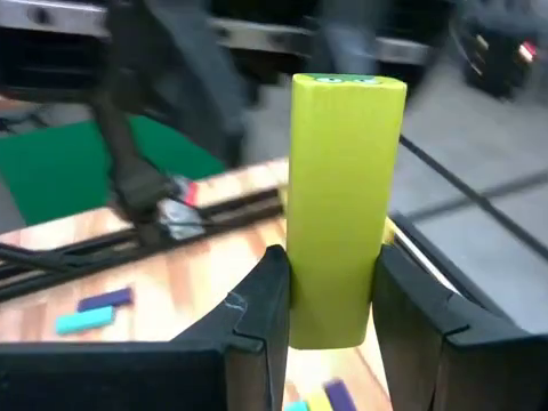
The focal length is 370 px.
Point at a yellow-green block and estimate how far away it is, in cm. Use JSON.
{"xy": [346, 106], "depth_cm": 7.8}
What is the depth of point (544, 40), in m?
2.796
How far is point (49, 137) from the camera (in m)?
1.358
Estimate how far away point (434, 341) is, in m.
0.064
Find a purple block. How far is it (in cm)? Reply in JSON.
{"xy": [115, 298], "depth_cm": 56.0}
